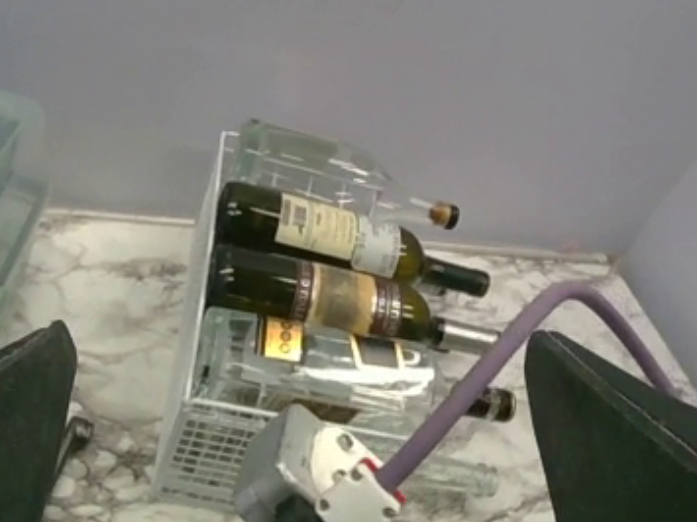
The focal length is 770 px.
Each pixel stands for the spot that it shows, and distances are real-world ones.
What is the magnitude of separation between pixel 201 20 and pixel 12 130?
0.226 meters

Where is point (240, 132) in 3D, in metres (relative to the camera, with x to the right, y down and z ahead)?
(-0.112, -0.134, 0.796)

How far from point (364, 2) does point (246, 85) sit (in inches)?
6.09

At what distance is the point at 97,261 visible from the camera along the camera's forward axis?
2.774 ft

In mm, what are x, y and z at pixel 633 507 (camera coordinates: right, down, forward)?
(36, 31, 98)

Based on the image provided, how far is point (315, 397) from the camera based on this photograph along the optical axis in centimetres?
60.6

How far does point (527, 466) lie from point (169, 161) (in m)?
0.527

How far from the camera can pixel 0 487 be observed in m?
0.116

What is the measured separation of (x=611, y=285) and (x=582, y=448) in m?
1.107

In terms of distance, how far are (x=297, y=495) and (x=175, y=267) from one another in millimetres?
680

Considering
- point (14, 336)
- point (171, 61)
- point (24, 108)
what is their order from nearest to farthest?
point (24, 108) < point (14, 336) < point (171, 61)

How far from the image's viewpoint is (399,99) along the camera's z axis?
0.908 meters

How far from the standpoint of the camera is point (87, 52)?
763 millimetres

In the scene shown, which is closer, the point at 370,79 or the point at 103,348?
the point at 103,348

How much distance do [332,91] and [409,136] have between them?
12.6 centimetres

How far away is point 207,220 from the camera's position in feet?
2.549

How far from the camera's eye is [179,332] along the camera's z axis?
0.794m

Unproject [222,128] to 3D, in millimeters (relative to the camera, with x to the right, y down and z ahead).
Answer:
(-143, -151, 873)

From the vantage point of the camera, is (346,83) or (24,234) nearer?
(24,234)

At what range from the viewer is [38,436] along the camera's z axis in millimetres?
131

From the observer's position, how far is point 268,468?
9.15 inches

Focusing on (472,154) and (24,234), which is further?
(472,154)

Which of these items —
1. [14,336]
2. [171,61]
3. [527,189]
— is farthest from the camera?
[527,189]
